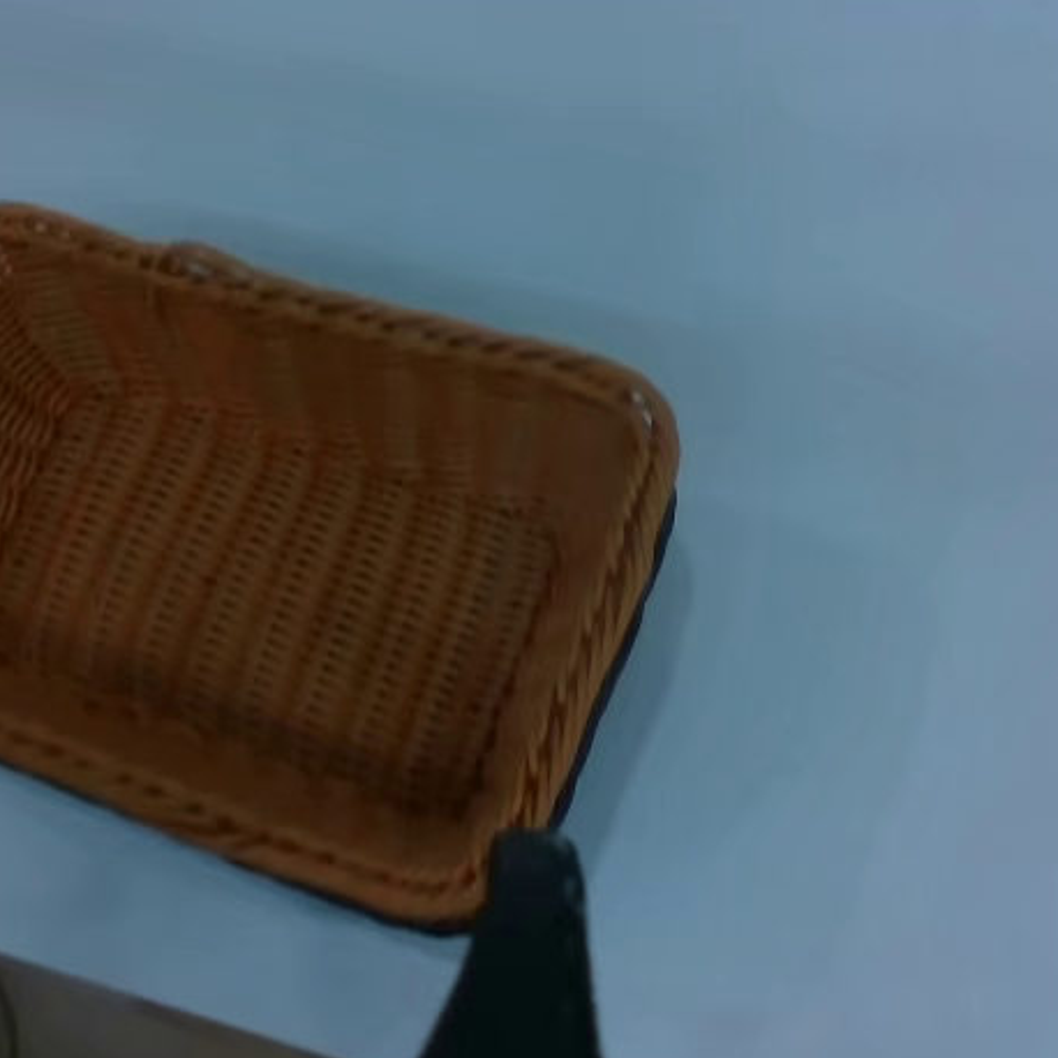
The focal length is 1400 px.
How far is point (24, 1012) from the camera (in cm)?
136.5
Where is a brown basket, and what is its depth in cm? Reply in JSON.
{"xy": [241, 555], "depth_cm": 59.5}
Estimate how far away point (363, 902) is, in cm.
43.5
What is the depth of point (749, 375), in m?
0.618
